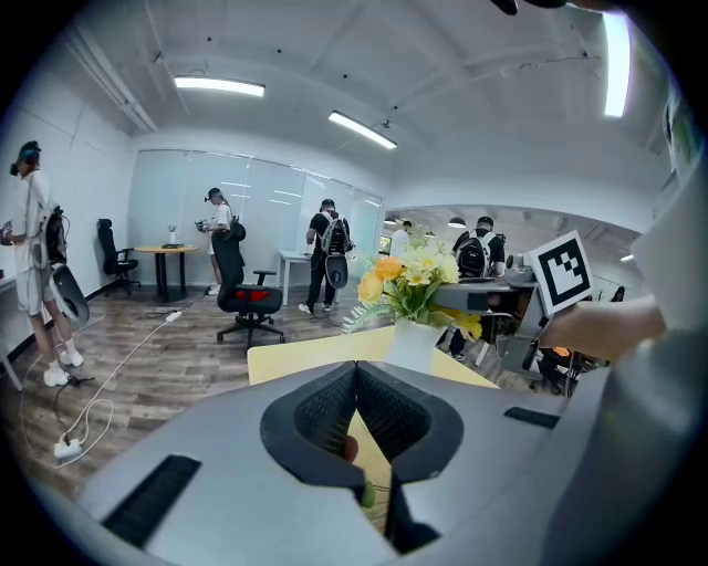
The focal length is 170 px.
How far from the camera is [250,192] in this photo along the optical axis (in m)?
2.698

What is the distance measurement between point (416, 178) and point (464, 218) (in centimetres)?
155.8

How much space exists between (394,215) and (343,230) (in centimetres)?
324.5

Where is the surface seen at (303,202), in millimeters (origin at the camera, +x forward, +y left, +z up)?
(3333, 1121, 1654)

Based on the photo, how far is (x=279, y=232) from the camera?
321.3 centimetres

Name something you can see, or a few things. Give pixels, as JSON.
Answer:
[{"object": "vase", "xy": [412, 346]}]

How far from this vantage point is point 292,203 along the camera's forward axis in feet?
10.543

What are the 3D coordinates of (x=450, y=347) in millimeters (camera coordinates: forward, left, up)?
(1889, -1214, -875)

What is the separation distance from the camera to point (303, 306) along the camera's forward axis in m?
2.560

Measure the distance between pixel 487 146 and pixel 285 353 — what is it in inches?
170.66

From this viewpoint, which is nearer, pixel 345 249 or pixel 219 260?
pixel 219 260

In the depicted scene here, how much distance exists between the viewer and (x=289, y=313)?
93.02 inches

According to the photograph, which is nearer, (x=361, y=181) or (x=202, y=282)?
(x=202, y=282)

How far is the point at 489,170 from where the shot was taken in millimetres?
2349

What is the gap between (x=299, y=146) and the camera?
291.4 cm

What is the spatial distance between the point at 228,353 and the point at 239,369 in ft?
0.884

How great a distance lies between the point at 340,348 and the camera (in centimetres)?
55.5

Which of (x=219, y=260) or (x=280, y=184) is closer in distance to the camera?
(x=219, y=260)
